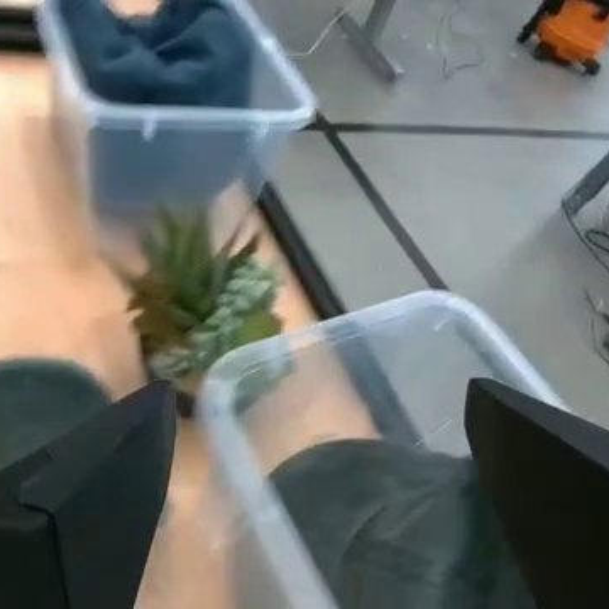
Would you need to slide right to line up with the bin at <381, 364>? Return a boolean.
true
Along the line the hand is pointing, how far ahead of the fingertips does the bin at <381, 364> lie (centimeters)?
20.4
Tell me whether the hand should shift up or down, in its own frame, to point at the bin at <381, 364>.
down
